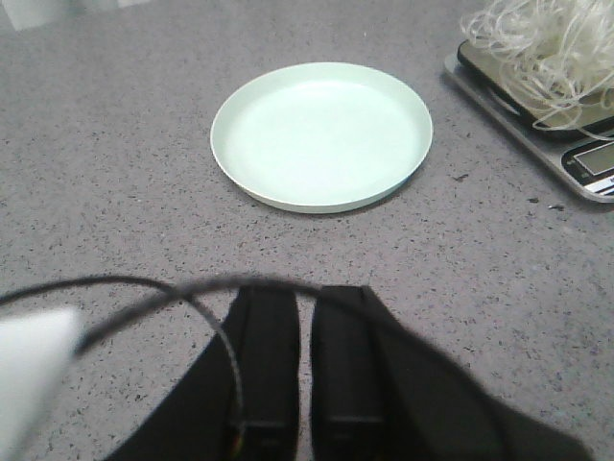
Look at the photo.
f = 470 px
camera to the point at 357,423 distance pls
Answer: 7.7 centimetres
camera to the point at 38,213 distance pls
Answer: 37.5 centimetres
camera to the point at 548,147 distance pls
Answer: 35.8 centimetres
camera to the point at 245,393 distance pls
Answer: 7.6 centimetres
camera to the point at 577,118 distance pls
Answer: 35.2 centimetres
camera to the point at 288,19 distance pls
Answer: 56.6 centimetres
